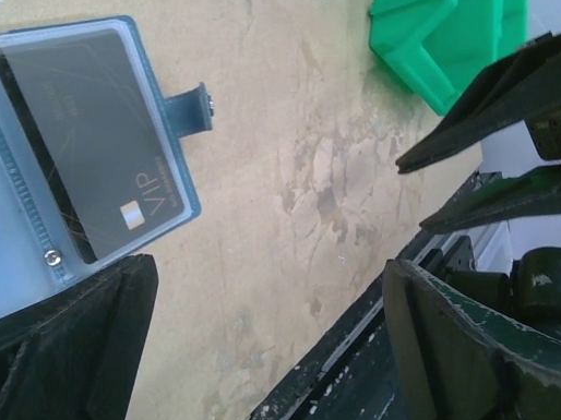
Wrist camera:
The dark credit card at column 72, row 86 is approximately 0.05 m in width.
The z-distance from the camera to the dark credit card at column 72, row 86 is 0.19 m.
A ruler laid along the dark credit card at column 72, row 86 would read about 0.09 m.
